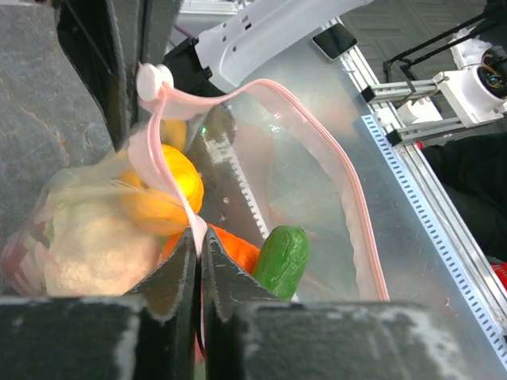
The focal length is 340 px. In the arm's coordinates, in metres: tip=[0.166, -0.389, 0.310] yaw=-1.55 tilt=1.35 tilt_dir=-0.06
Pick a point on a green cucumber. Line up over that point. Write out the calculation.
Green cucumber: at (285, 251)
Going straight down, the gripper lands at: (124, 313)
Error right in the image ~ 0.069 m
Error up in the image ~ 0.011 m
Image right, in the arm's axes = (cos(yaw), sin(yaw)) = (cos(-1.55), sin(-1.55)) = (0.021, -1.000)
Image up, in the arm's axes = (-sin(yaw), cos(yaw)) = (1.000, 0.021)
Move = error right * image right + error up * image up = 0.069 * (0.021, -1.000) + 0.011 * (1.000, 0.021) = (0.012, -0.069) m
Target = tip + move = (0.166, -0.389) + (0.012, -0.069) = (0.178, -0.458) m
Distance to move = sqrt(0.012**2 + (-0.069)**2) = 0.070 m
Lined up before the move (within 0.02 m)? 0.070 >= 0.02, so no
